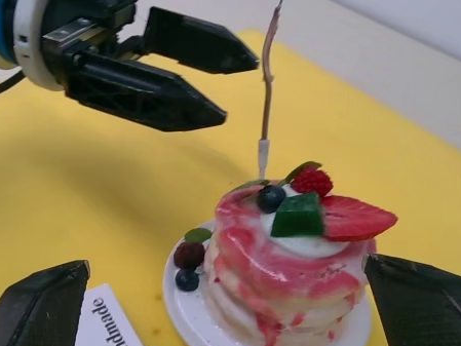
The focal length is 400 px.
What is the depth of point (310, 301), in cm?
18.2
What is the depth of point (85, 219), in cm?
28.2
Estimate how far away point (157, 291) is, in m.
0.246
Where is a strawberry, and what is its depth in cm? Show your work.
Location: (352, 220)
Edge pixels: (324, 218), (396, 218)
Apparent size = 396 − 324 = 72 px
Physical size ≈ 3.2 cm
Distance from the camera = focal length × physical size ÷ apparent size = 400 × 3.2 ÷ 72 = 17.8 cm
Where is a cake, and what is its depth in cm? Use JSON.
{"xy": [281, 280], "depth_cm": 18.1}
